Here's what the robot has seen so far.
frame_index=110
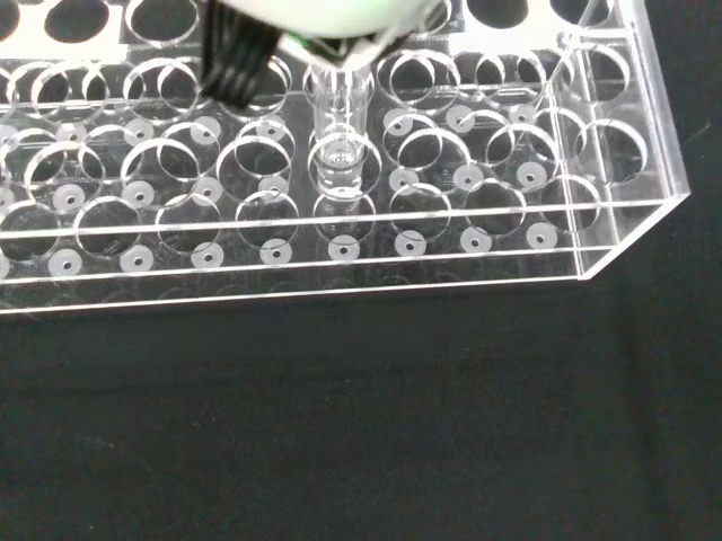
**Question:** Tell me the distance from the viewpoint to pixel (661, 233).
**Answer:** About 258 mm.

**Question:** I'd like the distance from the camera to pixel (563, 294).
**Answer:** About 248 mm.

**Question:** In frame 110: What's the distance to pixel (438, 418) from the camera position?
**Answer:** That's 232 mm.

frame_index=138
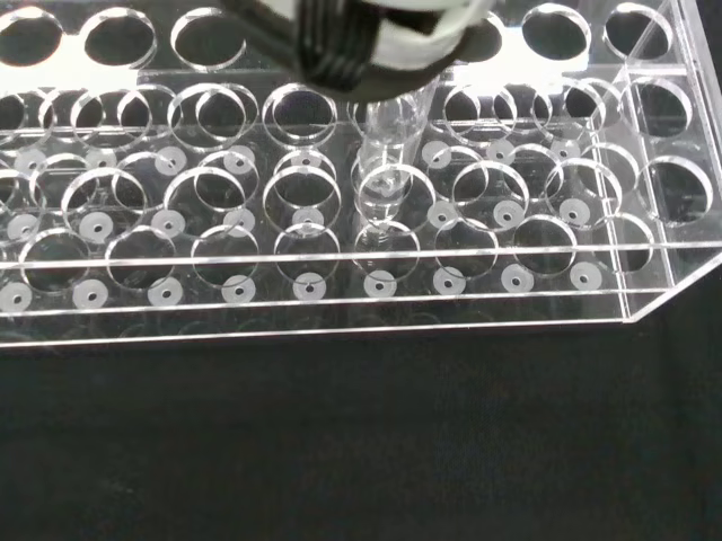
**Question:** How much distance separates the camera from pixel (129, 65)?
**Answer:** It's about 188 mm away.

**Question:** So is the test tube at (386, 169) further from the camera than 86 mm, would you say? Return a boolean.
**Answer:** true

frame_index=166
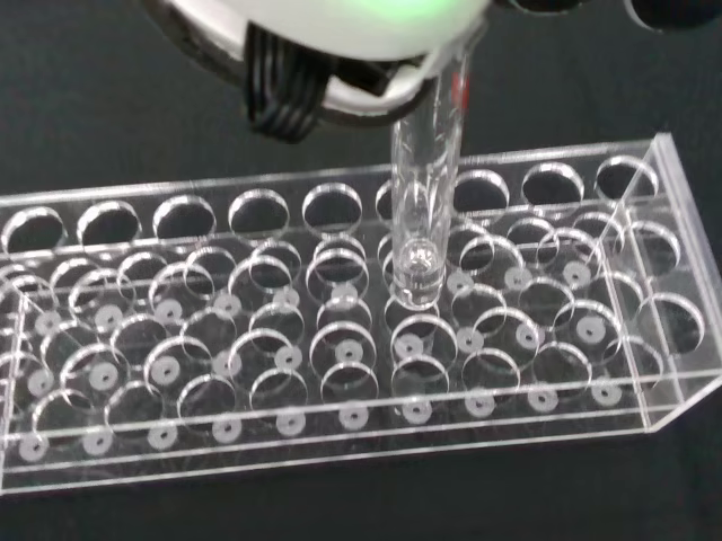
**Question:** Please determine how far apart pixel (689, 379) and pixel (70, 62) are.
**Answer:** My estimate is 314 mm.

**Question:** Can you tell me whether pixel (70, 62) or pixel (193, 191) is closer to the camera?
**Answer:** Should be pixel (193, 191).

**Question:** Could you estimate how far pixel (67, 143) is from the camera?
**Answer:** Close to 326 mm.

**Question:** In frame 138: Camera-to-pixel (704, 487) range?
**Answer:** Looks like 222 mm.

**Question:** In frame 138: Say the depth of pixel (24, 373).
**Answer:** Depth: 224 mm.

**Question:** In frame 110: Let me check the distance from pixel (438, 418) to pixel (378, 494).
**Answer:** I get 32 mm.

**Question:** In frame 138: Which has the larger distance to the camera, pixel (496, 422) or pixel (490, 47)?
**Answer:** Pixel (496, 422) is deeper.

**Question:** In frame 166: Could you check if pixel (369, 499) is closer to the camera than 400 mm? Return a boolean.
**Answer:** true

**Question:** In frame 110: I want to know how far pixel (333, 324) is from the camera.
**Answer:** Estimated at 241 mm.

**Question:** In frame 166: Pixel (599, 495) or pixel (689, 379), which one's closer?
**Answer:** Pixel (689, 379) is the nearer one.

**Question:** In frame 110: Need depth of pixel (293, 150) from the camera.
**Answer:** That's 205 mm.

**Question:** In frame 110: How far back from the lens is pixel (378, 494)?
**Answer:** 224 mm, roughly.

